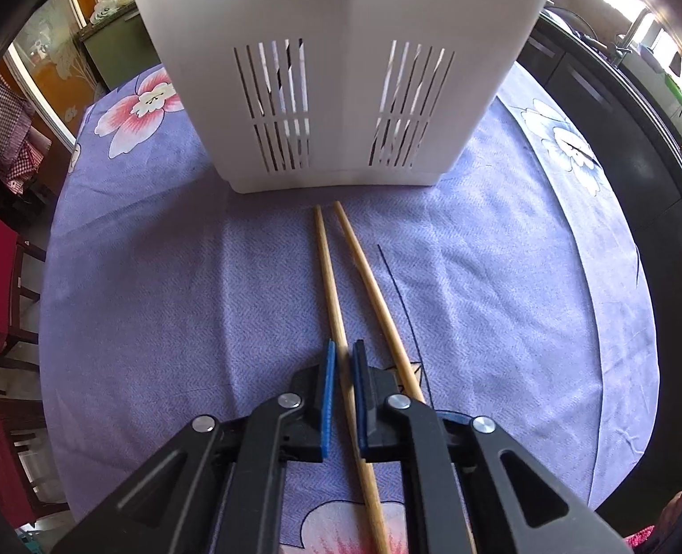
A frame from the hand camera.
Which would the camera see as farther away: point [564, 332] or the white slotted holder located at [336, 124]? Format: JSON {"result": "point [564, 332]"}
Compute the depth of point [246, 440] in camera coordinates. (Unit: centimeters) Format: JSON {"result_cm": 6}
Depth reading at point [518, 320]? (Unit: centimeters) Format: JSON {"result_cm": 14}
How far is point [388, 513] from me, looking through this camera? (Unit: centimeters) Format: JSON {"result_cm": 10}
What is the Euclidean distance between point [388, 513] and the white slotted holder located at [336, 124]? (Unit: centimeters) Format: JSON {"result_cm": 19}
Please report the distance between the lens and point [331, 201]. (Unit: centimeters) Format: JSON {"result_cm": 15}
8.3 centimeters: is point [517, 244] farther than that from the camera? Format: JSON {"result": true}
